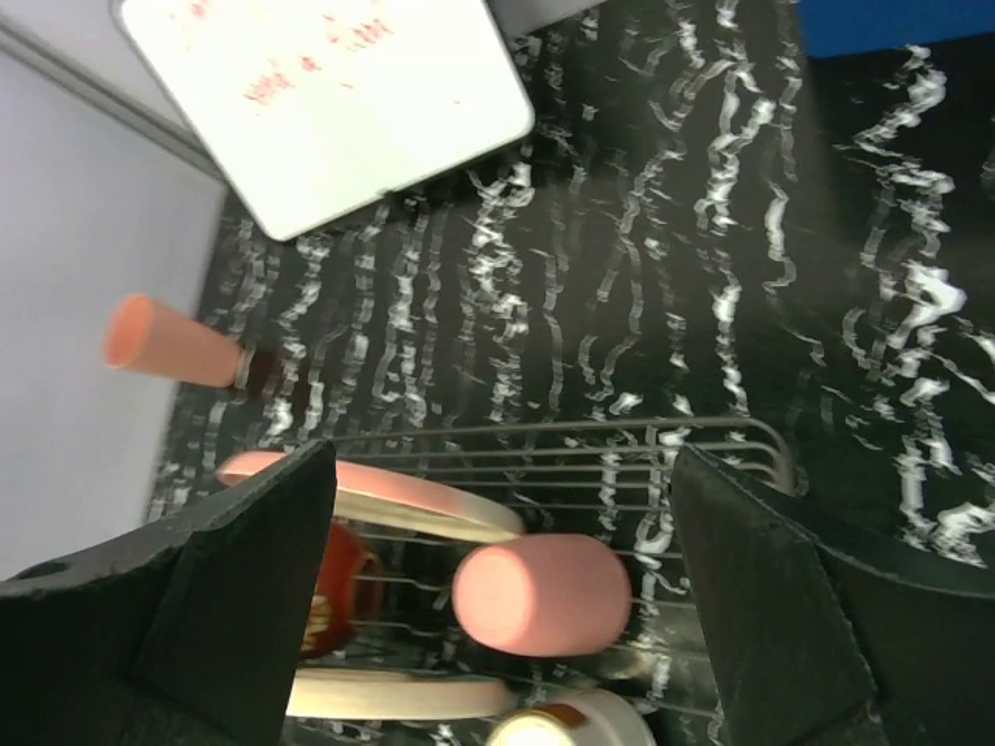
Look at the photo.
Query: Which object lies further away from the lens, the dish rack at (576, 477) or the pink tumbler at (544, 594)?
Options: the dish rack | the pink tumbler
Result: the dish rack
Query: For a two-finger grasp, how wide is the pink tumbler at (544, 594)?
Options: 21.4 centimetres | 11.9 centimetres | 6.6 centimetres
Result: 6.6 centimetres
